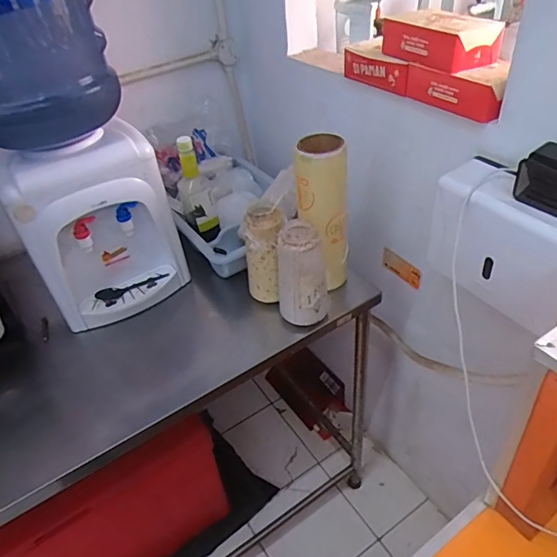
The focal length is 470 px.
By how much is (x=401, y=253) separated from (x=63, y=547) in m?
1.089

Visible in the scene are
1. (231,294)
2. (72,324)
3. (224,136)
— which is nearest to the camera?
(72,324)

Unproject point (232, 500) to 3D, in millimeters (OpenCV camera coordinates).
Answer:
(-151, 729, 1532)

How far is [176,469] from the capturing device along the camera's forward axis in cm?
122.6

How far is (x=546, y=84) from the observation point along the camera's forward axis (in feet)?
2.190

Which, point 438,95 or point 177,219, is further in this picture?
point 177,219

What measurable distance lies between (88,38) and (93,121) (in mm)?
139

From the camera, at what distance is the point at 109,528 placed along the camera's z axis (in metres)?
1.206

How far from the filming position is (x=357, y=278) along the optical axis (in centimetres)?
120.5

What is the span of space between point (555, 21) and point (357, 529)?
1479 mm

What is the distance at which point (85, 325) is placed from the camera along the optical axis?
39.16 inches

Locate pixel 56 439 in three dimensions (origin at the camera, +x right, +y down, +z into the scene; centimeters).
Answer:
(-46.4, 33.7, 97.2)

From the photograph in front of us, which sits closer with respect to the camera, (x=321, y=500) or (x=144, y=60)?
(x=144, y=60)

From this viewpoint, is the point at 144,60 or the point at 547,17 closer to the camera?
the point at 547,17

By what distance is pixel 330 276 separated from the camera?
39.26 inches

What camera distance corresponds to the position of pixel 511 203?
70.8cm

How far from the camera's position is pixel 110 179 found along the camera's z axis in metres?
0.887

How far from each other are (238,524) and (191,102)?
1.325 metres

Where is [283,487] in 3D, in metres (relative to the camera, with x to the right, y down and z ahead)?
(0.018, 0.730, 1.626)

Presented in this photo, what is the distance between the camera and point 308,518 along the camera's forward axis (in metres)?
1.523

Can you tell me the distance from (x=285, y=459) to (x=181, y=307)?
0.920 m

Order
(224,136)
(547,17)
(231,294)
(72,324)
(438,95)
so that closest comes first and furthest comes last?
(547,17)
(438,95)
(72,324)
(231,294)
(224,136)

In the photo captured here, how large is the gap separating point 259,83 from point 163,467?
3.721ft
